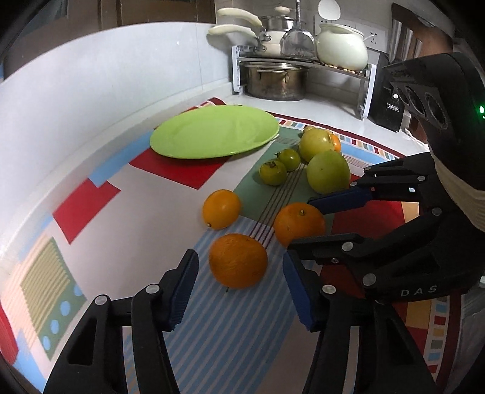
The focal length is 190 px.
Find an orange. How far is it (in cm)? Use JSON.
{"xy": [238, 259], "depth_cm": 11.2}
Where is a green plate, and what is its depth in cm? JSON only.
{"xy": [218, 130], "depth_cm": 30.8}
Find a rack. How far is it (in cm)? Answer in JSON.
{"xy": [243, 54], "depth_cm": 42.9}
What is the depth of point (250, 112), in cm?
34.0
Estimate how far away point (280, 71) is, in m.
0.391
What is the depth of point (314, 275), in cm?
8.5
